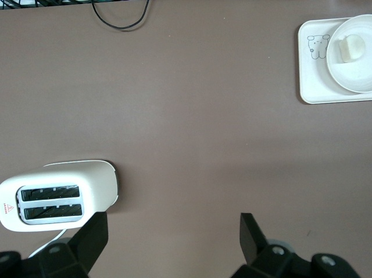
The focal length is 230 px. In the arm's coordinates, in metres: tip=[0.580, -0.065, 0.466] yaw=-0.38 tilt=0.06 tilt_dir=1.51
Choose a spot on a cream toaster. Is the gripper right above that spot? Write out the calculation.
Cream toaster: at (58, 195)
Spot straight below the gripper: (187, 158)
Gap right in the image ≈ -0.289 m
Gap up in the image ≈ -0.062 m
Image right, in the arm's axes = (cos(yaw), sin(yaw)) = (cos(-0.38), sin(-0.38)) = (0.929, -0.371)
Image up, in the arm's axes = (-sin(yaw), cos(yaw)) = (0.371, 0.929)
Move = gap right * image right + gap up * image up = -0.289 * (0.929, -0.371) + (-0.062) * (0.371, 0.929) = (-0.291, 0.050) m
Target = tip + move = (0.580, -0.065) + (-0.291, 0.050) = (0.289, -0.015) m
Length of the move = sqrt((-0.291)^2 + 0.050^2) = 0.295 m
Lined up (within 0.02 m)? 0.295 >= 0.02, so no
